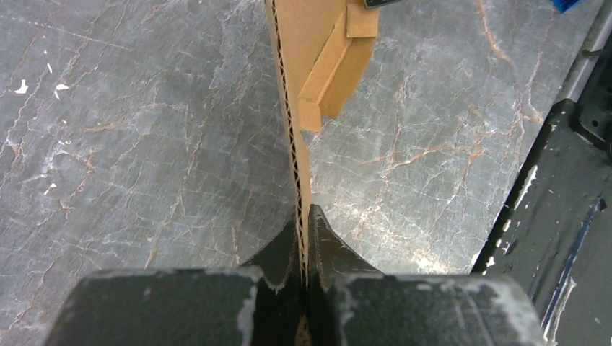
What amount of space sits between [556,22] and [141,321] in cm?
40.4

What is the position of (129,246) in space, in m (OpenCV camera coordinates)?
(-0.123, 0.050, 0.210)

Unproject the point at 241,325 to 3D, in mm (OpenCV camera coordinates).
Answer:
(-7, 15, 31)

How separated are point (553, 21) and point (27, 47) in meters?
0.45

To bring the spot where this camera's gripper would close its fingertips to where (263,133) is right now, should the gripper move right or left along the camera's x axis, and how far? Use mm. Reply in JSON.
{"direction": "left", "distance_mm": 34}

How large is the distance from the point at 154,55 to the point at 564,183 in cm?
35.3

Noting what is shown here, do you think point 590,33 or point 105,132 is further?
point 590,33

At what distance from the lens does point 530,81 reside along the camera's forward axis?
28.2cm

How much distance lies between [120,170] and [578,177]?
0.37m

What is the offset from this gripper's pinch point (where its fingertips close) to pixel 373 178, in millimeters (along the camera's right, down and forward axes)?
(51, -15, 93)

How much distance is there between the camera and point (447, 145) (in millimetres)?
257

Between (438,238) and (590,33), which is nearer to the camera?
(438,238)

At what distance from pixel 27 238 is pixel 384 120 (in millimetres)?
265

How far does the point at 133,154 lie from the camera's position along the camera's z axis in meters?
0.22

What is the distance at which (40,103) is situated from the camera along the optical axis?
0.22m

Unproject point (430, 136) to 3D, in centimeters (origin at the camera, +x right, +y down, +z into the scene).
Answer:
(9.9, -3.1, 25.7)

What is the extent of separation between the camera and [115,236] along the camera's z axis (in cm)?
21.0

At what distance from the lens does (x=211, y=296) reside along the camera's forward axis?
32 mm

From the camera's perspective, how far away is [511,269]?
0.800ft

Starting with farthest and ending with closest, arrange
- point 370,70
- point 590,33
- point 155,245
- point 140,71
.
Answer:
1. point 590,33
2. point 370,70
3. point 140,71
4. point 155,245

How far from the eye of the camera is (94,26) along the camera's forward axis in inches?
9.27

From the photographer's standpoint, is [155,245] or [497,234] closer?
[155,245]

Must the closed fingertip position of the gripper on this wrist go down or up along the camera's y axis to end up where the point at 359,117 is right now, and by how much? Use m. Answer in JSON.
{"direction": "up", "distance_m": 0.064}

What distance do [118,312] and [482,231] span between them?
0.881ft

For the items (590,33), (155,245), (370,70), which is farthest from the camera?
(590,33)

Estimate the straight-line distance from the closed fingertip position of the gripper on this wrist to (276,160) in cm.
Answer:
9.4

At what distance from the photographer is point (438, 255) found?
0.24 meters
